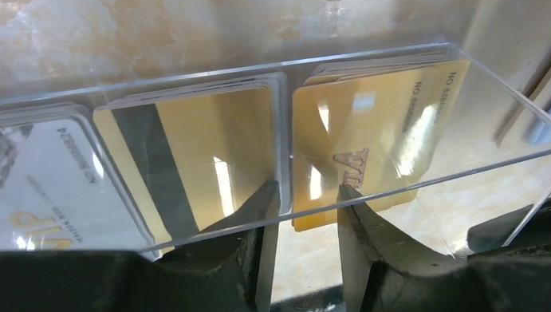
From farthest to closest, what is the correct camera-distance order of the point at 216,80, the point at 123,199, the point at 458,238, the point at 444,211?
the point at 458,238 → the point at 444,211 → the point at 123,199 → the point at 216,80

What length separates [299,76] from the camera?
12.3 cm

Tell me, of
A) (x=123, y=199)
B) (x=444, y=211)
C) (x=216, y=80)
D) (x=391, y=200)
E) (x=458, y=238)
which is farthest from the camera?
(x=458, y=238)

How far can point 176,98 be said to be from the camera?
0.390 feet

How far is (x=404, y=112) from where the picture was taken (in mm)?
142

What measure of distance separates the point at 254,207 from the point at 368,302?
0.053m

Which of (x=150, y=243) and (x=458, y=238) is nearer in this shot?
(x=150, y=243)

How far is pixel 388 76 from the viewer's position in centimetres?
13.0

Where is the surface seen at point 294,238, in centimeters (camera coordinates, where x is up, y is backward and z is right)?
(-4.9, -20.7, 1.2)

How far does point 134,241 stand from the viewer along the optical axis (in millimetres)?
155

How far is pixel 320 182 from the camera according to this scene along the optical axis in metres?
0.152

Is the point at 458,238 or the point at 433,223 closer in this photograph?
the point at 433,223

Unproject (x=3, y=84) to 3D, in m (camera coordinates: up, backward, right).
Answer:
(0.021, -0.105, -0.078)

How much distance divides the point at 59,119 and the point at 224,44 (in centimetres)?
5.8

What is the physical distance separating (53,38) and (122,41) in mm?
17

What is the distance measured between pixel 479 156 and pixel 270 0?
0.149 m

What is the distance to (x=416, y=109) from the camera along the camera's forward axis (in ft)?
0.470

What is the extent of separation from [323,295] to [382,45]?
0.727ft

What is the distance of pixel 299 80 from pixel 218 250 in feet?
0.229

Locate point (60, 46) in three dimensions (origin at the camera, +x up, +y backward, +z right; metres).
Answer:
(0.031, -0.101, -0.060)

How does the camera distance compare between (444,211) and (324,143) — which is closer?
(324,143)

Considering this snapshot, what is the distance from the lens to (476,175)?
0.206 m

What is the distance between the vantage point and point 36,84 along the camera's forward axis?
0.107 m
